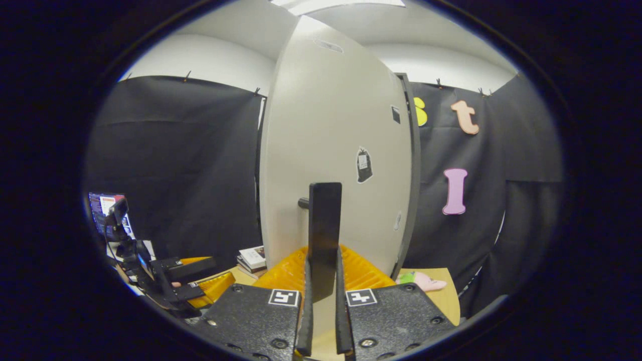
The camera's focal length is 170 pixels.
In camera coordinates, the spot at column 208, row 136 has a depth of 0.809 metres.
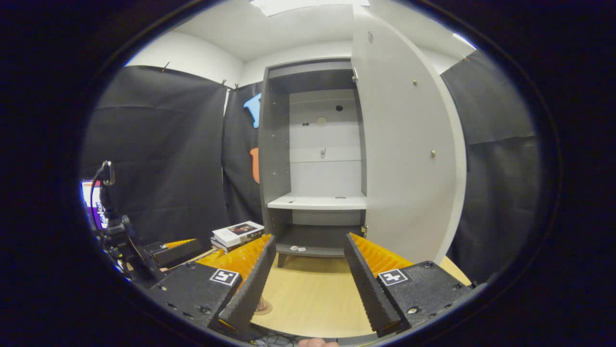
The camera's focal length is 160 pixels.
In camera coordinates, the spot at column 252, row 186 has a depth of 1.012 metres.
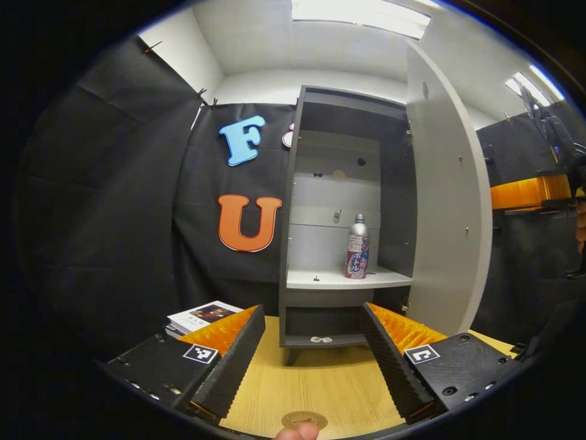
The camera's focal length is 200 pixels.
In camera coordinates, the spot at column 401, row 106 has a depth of 0.461 metres.
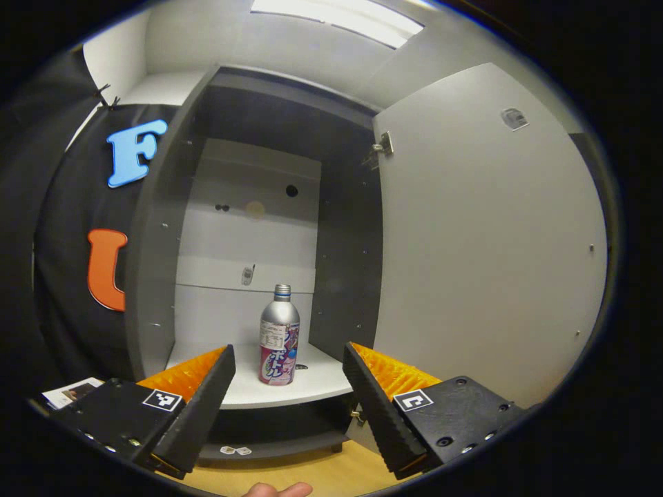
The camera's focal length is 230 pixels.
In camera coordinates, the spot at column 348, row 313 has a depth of 0.418 metres.
